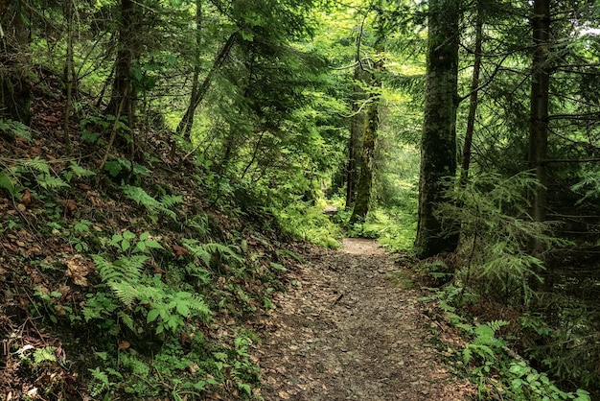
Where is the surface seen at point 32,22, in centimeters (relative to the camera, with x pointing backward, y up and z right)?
(-494, 231, -348)

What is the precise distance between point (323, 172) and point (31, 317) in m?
14.9

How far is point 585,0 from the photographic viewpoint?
20.5 ft

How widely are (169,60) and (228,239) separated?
347 centimetres

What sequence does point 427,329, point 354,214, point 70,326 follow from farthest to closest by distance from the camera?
1. point 354,214
2. point 427,329
3. point 70,326

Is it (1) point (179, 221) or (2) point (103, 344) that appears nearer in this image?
(2) point (103, 344)

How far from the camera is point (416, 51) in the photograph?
10.7m

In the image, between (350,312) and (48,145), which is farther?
(350,312)

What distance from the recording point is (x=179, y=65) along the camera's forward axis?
6277mm

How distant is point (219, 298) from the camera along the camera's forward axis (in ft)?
18.5

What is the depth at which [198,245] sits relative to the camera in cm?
625

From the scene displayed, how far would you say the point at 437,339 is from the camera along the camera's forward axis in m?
5.89

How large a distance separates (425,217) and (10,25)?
7894 millimetres

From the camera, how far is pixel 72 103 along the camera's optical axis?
632cm

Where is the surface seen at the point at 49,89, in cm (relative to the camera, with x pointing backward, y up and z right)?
(-644, 187, -424)

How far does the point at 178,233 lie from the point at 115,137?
187cm

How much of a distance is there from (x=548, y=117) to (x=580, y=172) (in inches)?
71.2

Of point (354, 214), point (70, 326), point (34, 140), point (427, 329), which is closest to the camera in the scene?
point (70, 326)

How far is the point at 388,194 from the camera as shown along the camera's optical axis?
20.1 m

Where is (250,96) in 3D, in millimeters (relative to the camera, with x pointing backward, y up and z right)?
(-8727, 2385, -1132)

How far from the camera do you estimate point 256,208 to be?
400 inches

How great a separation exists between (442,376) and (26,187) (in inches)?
225

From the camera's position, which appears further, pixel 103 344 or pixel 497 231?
pixel 497 231
